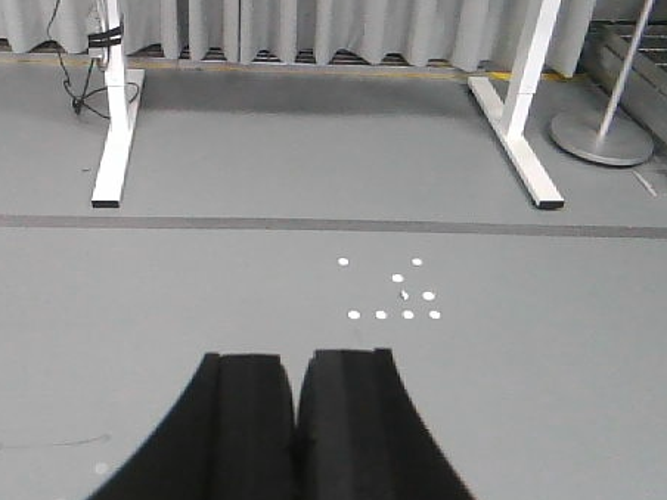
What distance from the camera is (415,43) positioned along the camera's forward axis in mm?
2245

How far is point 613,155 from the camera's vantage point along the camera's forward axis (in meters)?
1.972

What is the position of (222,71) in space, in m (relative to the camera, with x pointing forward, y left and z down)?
(2.225, 0.345, -0.555)

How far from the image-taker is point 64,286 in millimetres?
1410

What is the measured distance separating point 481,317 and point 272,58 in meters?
1.191

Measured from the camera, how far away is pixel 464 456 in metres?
1.196

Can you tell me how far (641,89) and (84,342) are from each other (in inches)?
64.73

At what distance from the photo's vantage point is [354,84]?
2227mm

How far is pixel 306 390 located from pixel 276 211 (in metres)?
1.551

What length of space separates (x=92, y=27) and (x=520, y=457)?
4.427ft

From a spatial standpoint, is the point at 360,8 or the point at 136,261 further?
the point at 360,8

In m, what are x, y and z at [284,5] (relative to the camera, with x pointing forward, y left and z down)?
(2.122, 0.145, -0.726)

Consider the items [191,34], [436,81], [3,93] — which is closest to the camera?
[3,93]

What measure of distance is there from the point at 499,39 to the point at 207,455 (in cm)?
239.6

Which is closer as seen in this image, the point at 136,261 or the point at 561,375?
the point at 561,375

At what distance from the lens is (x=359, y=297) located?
147.4 centimetres

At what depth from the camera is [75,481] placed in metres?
1.090

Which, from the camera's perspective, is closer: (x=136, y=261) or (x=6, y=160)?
(x=136, y=261)

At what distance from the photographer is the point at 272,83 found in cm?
218.8

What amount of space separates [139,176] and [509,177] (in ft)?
3.053

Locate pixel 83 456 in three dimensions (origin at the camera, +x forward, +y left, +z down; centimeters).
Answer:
(112.3, 38.5, 31.7)

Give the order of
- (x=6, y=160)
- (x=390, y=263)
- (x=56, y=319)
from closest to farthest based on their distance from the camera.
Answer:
(x=56, y=319), (x=390, y=263), (x=6, y=160)

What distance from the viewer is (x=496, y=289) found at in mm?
1533
